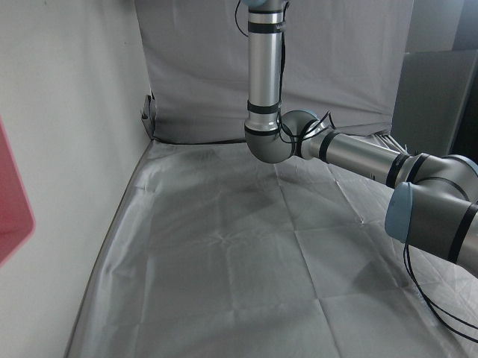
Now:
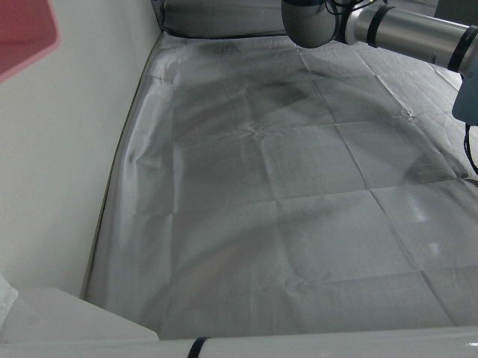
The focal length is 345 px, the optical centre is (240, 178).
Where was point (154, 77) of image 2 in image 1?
[138, 188]
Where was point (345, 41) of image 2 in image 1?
[302, 157]
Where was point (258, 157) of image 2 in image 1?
[222, 265]
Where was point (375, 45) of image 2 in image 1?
[327, 162]
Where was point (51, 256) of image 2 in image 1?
out of view
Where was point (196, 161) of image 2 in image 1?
[166, 270]
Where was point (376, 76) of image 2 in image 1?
[335, 182]
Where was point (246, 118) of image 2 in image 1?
[216, 225]
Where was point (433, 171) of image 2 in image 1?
[377, 279]
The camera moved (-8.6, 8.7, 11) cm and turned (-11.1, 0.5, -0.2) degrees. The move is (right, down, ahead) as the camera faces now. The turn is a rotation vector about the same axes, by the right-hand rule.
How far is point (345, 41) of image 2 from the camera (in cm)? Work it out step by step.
In image 1: (302, 157)
Lens distortion: small
With the camera's turn undone = (302, 157) rotated by (11.1, -0.5, 0.2) degrees = (301, 89)
Parallax in y = 89 - 41 = 48 px
Pixels from centre = 89 - 178 = -89 px
Depth = (focal length × move down - pixels from centre × move ahead) / parallax = (345 × 8.7 - (-89) × 11) / 48 = (3001.5 - (-979)) / 48 = 3980.5 / 48 = 82.9 cm
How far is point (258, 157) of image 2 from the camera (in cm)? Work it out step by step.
In image 1: (222, 265)
Lens distortion: small
With the camera's turn undone = (222, 265) rotated by (11.1, -0.5, 0.2) degrees = (219, 196)
Parallax in x = 219 - 258 = -39 px
Pixels from centre = 219 - 240 = -21 px
Depth = (focal length × move right - pixels from centre × move ahead) / parallax = (345 × (-8.6) - (-21) × 11) / (-39) = (-2967 - (-231)) / (-39) = -2736 / (-39) = 70.2 cm
